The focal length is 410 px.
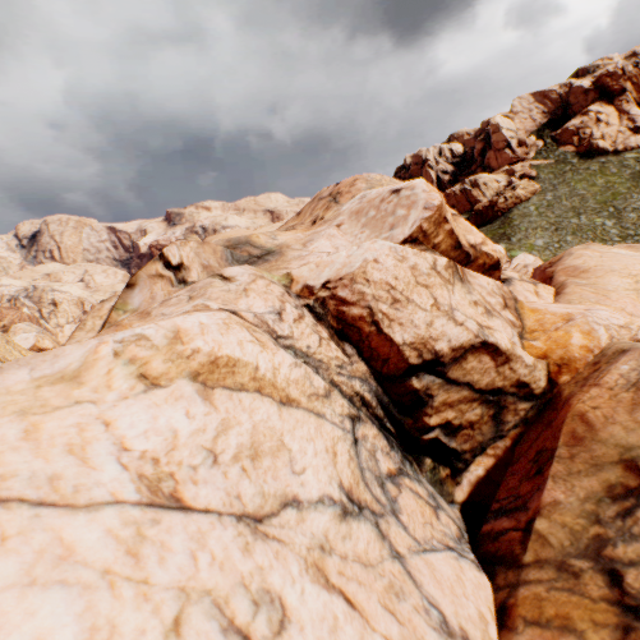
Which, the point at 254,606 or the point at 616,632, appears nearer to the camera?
the point at 254,606

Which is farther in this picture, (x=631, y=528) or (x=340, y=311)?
(x=340, y=311)

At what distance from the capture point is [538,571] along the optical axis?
882 centimetres

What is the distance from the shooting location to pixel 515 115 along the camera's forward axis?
76.8m

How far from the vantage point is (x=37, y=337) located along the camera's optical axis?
236 ft

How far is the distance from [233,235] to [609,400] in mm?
28930

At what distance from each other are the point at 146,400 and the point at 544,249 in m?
57.7

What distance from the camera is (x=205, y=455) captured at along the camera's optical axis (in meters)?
7.75

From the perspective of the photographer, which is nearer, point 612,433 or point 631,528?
point 631,528

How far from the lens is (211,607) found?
533cm

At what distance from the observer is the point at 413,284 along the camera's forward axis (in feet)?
46.1

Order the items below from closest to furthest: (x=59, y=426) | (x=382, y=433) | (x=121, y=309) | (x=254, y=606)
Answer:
(x=254, y=606)
(x=59, y=426)
(x=382, y=433)
(x=121, y=309)

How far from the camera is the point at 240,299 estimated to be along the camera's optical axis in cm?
1332

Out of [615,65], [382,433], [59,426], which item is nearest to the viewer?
[59,426]

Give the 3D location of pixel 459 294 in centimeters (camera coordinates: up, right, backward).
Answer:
(96, 514, -1493)

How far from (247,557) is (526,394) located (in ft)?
36.0

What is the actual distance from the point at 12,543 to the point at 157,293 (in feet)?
43.3

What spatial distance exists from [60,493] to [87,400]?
2221 mm

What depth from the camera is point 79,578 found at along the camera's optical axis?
4603 millimetres

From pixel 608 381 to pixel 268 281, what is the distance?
11.0 meters

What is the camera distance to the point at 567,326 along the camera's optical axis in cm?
1488

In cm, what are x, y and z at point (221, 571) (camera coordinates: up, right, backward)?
(-355, -138, -592)

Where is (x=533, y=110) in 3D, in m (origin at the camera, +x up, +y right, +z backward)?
(40.16, 40.89, -76.19)
